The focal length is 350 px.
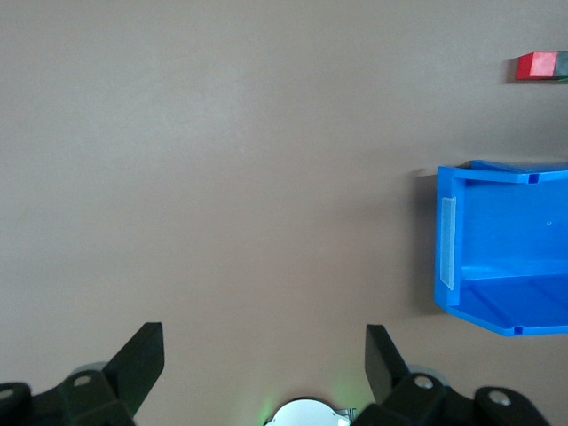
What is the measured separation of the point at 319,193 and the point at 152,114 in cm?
30.9

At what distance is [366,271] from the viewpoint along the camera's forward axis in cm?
61.9

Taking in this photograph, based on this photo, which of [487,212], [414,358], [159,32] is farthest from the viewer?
[414,358]

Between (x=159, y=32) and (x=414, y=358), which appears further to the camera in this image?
(x=414, y=358)

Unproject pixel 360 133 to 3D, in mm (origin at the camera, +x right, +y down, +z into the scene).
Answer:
(121, -136, 560)

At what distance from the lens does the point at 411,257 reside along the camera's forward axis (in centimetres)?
60.9

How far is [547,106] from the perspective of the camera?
1.755 feet

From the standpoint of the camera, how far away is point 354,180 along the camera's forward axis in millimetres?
580

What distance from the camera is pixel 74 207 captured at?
0.614 meters

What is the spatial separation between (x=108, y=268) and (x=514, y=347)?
0.779 meters

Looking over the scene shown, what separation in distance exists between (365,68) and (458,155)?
208 millimetres

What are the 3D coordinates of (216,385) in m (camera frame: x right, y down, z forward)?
(-0.142, 0.344, 0.696)

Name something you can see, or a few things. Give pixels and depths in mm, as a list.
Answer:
- bin [501, 248]: 599 mm

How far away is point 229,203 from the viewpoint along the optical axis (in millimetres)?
600

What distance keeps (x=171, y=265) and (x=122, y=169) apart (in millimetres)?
191

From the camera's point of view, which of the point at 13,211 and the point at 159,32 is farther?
the point at 13,211

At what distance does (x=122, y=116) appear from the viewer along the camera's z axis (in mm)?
572

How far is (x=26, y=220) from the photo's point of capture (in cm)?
62.5
